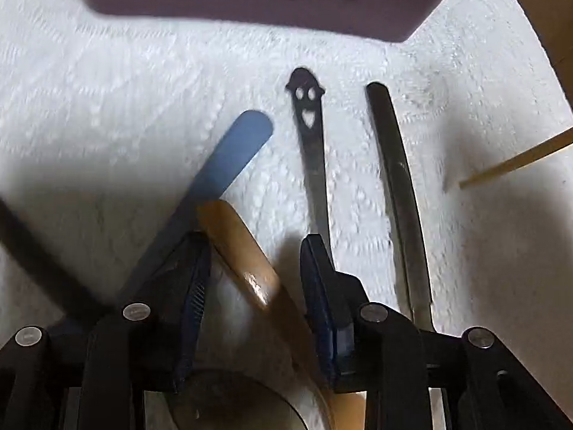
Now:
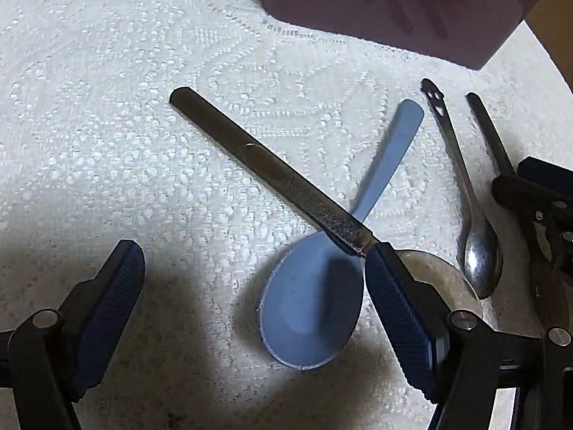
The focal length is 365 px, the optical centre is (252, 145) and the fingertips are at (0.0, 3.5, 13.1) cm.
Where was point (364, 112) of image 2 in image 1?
[176, 137]
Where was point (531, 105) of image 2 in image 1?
[482, 87]
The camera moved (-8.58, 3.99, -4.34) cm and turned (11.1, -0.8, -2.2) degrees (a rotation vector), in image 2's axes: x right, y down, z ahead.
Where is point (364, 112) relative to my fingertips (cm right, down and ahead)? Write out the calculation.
Same point in image 1: (176, 137)
Lens distortion: small
With the camera's turn undone = (176, 137) rotated by (-11.1, 0.8, 2.2) degrees = (179, 205)
Shift in x = 179 - 364 = -185 px
Pixels from centre = 179 - 252 = -73 px
Depth = (focal length × move right - pixels from centre × move ahead) / shift = (365 × (-8.58) - (-73) × (-4.34)) / (-185) = (-3131.7 - 316.82) / (-185) = -3448.52 / (-185) = 18.6 cm
Right of the camera ≈ 5.9 cm
Down from the camera ≈ -1.8 cm
Offset = (right, down, depth) - fingertips = (5.9, -1.8, 18.6) - (0.0, 3.5, 13.1) = (5.9, -5.3, 5.5) cm
Between the fingers? no
